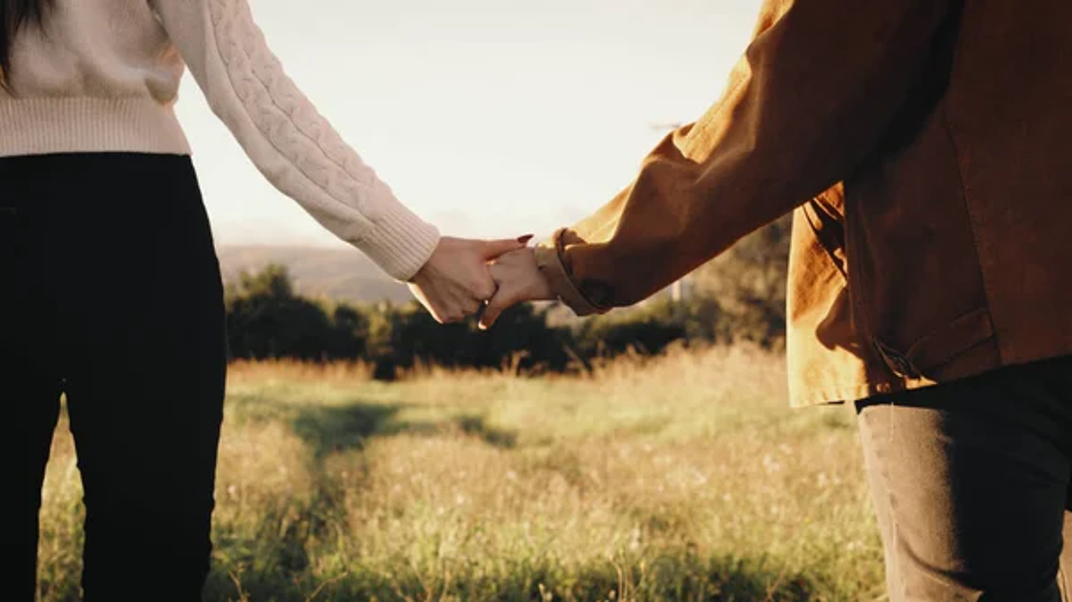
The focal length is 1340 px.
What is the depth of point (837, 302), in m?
1.674
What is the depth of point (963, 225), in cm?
152.5
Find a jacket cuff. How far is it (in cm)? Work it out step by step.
Pixel: (563, 277)
Opposite edges: (542, 242), (586, 315)
Apparent size = √((586 - 542)² + (315 - 242)²) = 85 px
Physical size ≈ 12.0 cm
Distance from the camera = focal length · physical size / apparent size = 1340 · 12.0 / 85 = 189.2 cm
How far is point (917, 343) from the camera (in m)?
1.551
